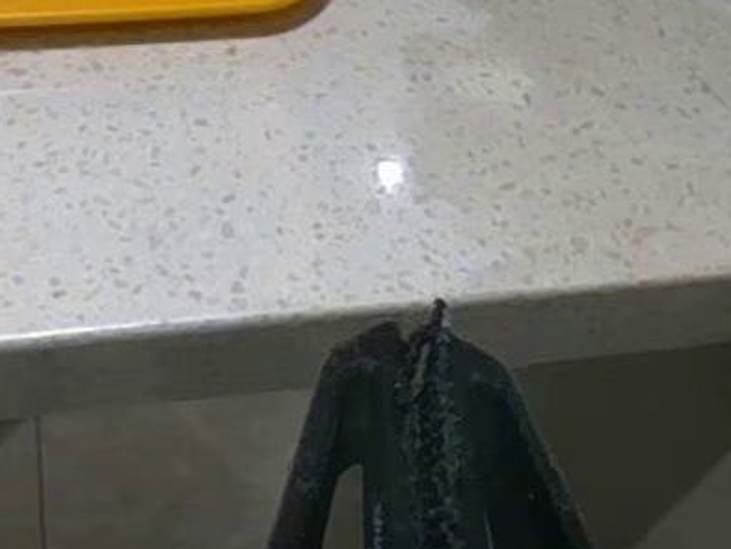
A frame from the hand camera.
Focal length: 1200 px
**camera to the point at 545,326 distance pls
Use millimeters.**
The point at 545,326 sits about 339 mm away.

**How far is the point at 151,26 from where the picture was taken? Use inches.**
Maybe 14.5 in.

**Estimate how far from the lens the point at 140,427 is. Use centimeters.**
126.4 cm, roughly.

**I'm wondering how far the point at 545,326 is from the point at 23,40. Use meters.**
Roughly 0.176 m in a straight line.

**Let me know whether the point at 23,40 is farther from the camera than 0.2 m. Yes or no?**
Yes

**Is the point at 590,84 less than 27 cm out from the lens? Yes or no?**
No

